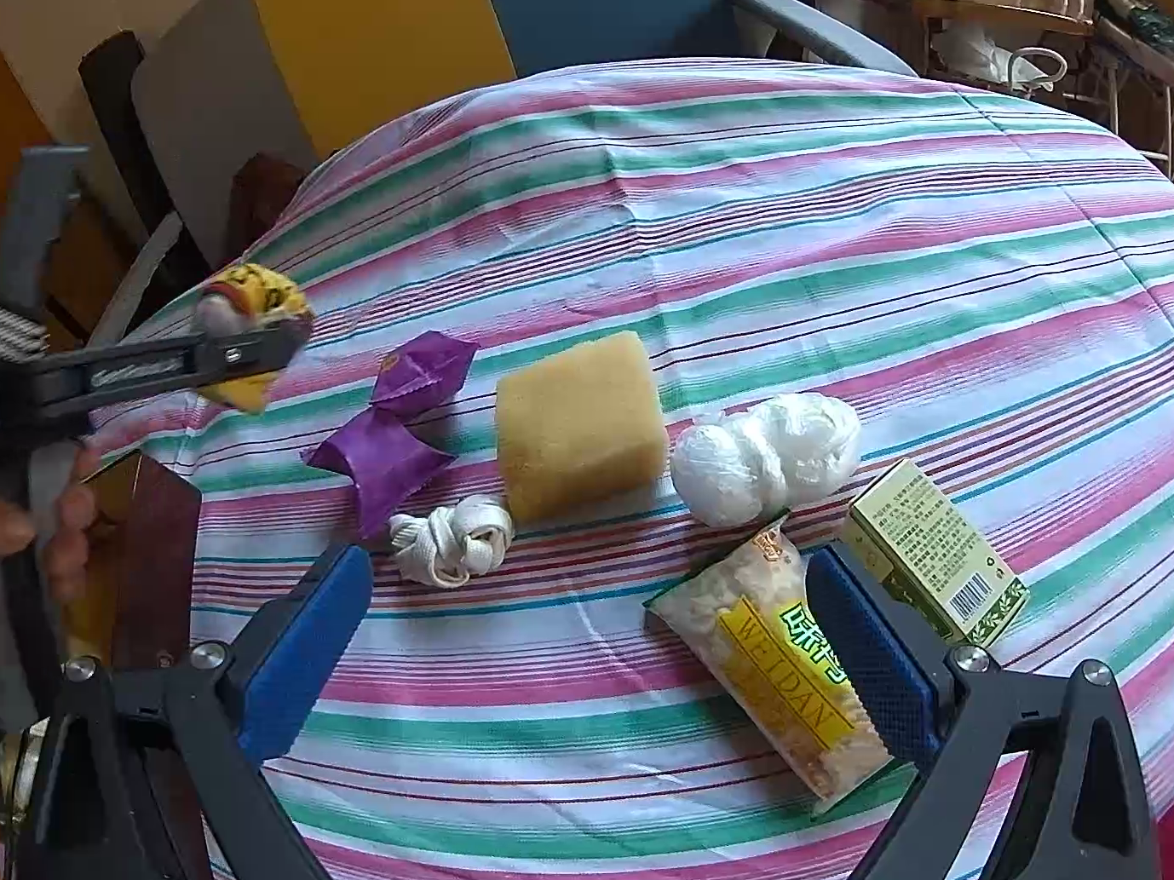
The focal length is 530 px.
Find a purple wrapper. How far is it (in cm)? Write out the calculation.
Location: (397, 434)
Edges: (369, 399), (448, 465)
Size in pixels = √((448 - 369)² + (465 - 399)²) = 103 px
Physical size ≈ 4.7 cm
Depth = focal length × physical size / size in pixels = 530 × 4.7 / 103 = 24.2 cm
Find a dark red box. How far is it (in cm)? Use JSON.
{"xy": [158, 544], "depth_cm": 21.3}
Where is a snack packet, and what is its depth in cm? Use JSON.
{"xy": [780, 664], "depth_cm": 13.5}
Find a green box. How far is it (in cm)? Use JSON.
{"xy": [938, 549], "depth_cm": 13.6}
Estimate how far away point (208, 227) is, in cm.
83.5
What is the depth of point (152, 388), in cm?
13.6
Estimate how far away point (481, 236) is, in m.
0.330
